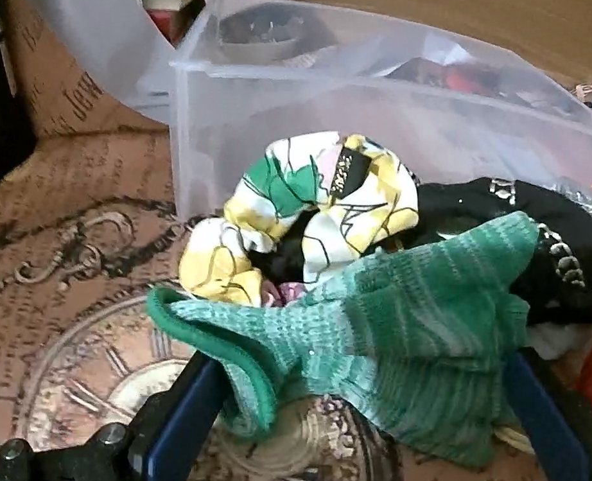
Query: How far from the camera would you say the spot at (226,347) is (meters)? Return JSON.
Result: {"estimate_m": 0.093}
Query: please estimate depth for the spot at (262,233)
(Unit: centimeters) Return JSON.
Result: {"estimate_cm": 12.8}
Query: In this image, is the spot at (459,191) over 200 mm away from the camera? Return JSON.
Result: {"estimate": false}
